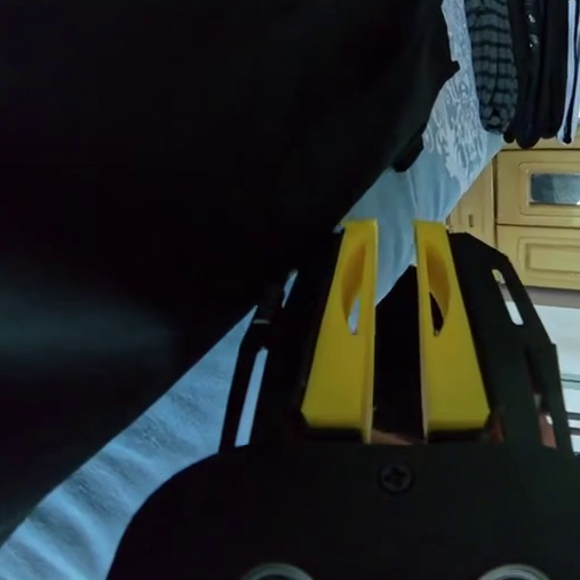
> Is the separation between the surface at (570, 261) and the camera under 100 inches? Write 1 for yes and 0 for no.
1
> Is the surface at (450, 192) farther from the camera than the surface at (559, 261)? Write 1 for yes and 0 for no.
0
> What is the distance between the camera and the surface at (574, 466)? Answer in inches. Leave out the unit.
1.5
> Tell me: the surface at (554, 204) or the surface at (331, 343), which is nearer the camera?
surface at (331, 343)
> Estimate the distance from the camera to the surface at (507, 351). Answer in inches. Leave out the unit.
2.6
